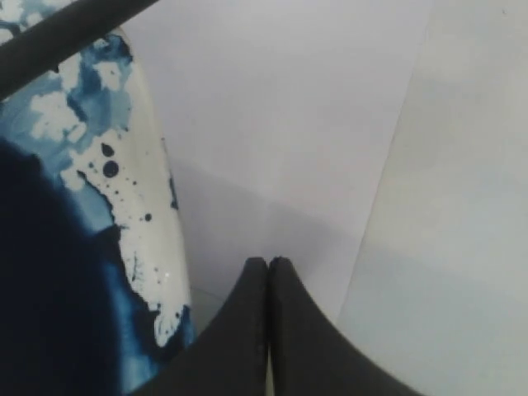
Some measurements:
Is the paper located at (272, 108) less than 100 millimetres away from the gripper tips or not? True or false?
True.

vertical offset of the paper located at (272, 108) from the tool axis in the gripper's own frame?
Up 43 millimetres.

